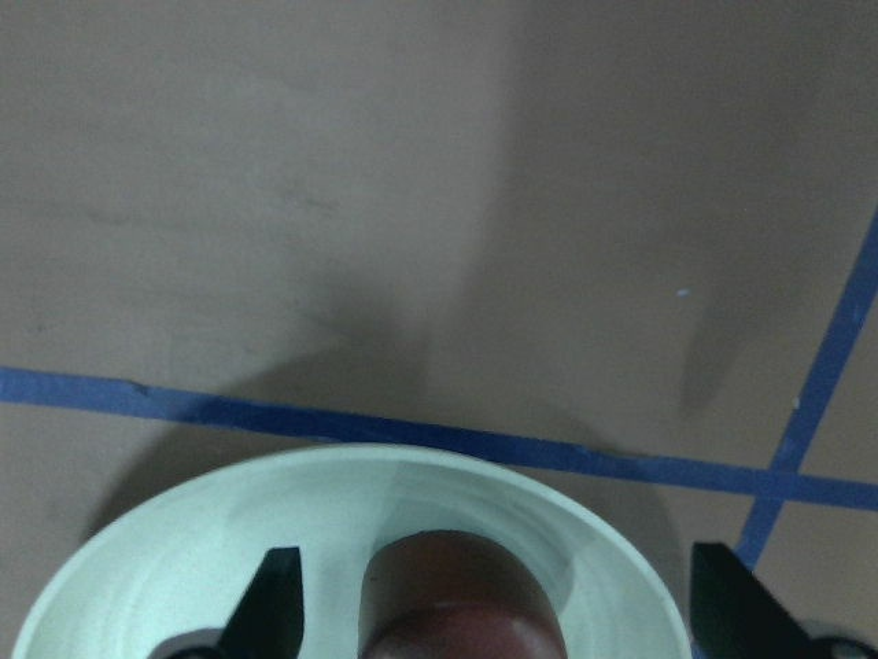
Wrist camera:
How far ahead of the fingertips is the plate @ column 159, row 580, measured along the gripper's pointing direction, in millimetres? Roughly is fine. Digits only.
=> 25
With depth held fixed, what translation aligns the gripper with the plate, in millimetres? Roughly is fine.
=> left: 96, down: 19
